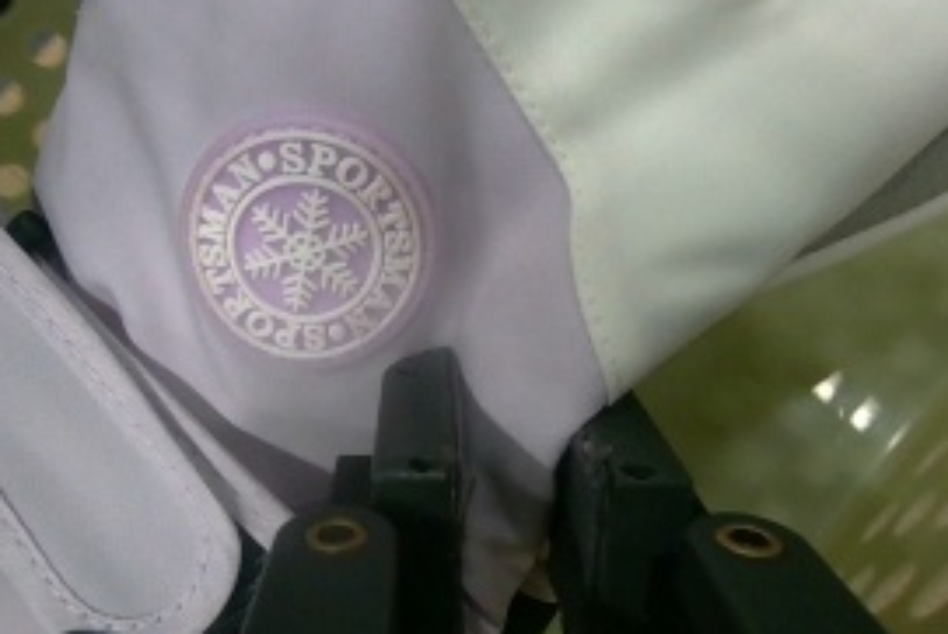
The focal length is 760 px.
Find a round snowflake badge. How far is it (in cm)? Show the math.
Pixel: (302, 201)
Opposite edges: (306, 124), (306, 359)
Apparent size = 359 − 124 = 235 px
True size ≈ 2.7 cm
Distance from the camera = focal length × true size ÷ apparent size = 760 × 2.7 ÷ 235 = 8.7 cm
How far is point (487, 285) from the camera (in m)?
0.088
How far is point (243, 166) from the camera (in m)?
0.086
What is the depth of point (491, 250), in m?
0.087
